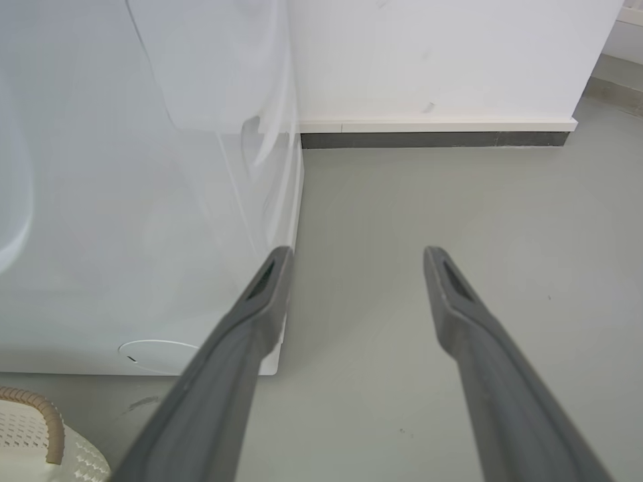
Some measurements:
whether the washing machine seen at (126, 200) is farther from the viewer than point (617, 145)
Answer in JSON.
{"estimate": false}
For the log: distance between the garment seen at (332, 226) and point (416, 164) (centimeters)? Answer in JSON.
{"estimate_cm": null}
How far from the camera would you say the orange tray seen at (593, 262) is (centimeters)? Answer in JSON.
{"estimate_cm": null}
